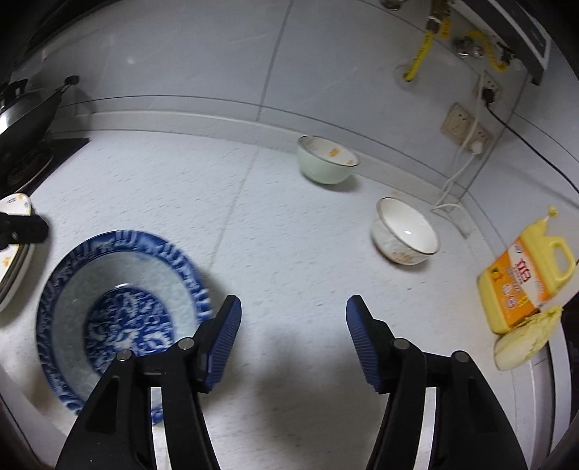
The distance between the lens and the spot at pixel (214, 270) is 23.2 cm.
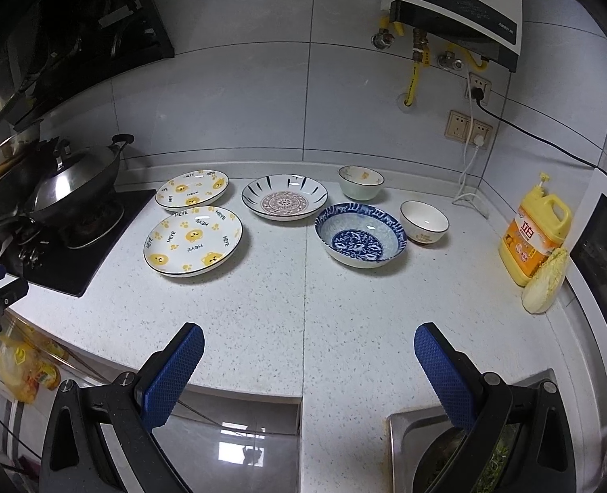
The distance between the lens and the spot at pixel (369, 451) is 21.5 cm.
